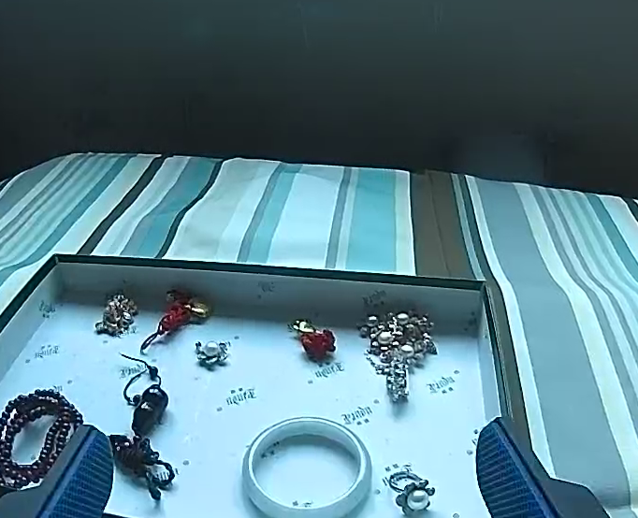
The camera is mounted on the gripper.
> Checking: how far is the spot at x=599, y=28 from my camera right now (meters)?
roughly 0.73m
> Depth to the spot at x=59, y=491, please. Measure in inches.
roughly 3in
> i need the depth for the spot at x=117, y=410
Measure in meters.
roughly 0.33m
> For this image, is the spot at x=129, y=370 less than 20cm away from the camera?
no
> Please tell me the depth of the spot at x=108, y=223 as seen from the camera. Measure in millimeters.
roughly 566mm
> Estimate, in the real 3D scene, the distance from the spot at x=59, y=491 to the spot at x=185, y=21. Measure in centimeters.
roughly 84cm
